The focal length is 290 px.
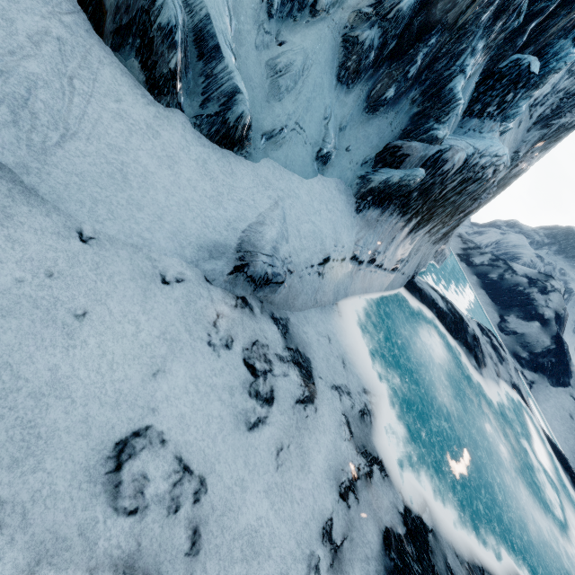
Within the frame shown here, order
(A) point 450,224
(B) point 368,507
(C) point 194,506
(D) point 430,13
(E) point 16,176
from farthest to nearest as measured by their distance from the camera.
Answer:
(A) point 450,224
(D) point 430,13
(B) point 368,507
(E) point 16,176
(C) point 194,506

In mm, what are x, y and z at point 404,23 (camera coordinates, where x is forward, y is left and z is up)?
(7234, -2950, 6635)

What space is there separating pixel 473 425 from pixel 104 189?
1581 cm

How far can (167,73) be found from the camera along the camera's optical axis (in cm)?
495

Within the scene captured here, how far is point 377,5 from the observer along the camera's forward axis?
6.91 metres

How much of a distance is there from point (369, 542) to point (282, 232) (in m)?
6.36

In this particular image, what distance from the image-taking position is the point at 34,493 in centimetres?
263

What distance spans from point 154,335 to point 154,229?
5.99ft

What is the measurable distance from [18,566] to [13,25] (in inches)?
250

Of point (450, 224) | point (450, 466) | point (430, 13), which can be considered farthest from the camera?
point (450, 224)

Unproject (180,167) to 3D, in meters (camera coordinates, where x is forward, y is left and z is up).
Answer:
(5.39, 2.01, 2.25)

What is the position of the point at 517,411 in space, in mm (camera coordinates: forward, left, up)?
(18875, -15129, -8110)

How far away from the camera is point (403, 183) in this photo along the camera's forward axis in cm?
925

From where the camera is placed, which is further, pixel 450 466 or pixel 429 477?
pixel 450 466

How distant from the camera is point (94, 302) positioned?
383 centimetres

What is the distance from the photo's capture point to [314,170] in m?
8.09

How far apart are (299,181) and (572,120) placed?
21906 millimetres

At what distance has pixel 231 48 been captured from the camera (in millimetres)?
5605

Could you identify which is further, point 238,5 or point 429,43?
point 429,43

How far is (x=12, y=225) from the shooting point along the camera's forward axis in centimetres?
353

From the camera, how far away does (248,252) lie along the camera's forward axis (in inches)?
230

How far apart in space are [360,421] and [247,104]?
24.3 ft

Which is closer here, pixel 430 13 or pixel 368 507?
pixel 368 507
